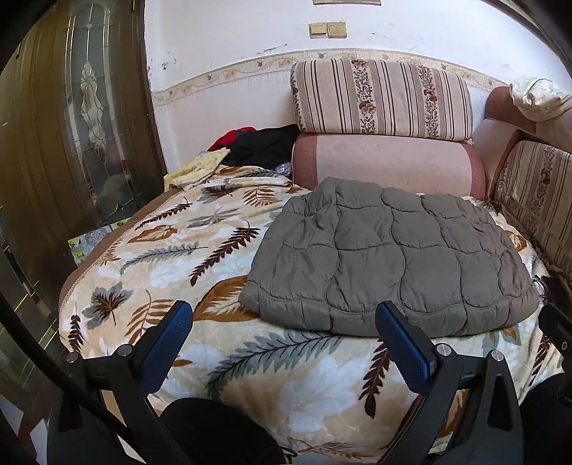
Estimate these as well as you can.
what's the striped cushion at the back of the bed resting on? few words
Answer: the pink padded headboard
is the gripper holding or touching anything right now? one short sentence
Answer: No, the gripper doesn't appear to be holding anything.
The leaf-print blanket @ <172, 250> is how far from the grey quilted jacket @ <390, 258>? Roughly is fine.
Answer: 19 in
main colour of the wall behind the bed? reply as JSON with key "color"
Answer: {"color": "white"}
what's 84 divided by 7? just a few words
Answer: 12
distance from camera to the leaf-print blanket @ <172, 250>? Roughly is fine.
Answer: 20 in
